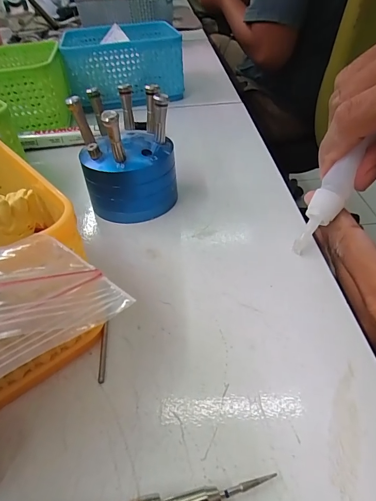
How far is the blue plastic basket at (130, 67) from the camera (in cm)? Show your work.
Edge pixels: (63, 63), (183, 64)
Physical size: about 14.5 cm
Size in the image = sqrt((183 - 63)^2 + (64 - 63)^2) = 120 px
Focal length: about 350 px
Distance from the camera = focal length * physical size / size in the image = 350 * 14.5 / 120 = 42.3 cm
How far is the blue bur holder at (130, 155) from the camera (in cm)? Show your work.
Edge pixels: (121, 85), (150, 220)
Physical size: about 8.7 cm
Size in the image = sqrt((150 - 121)^2 + (220 - 85)^2) = 138 px
Distance from the camera = focal length * physical size / size in the image = 350 * 8.7 / 138 = 22.1 cm
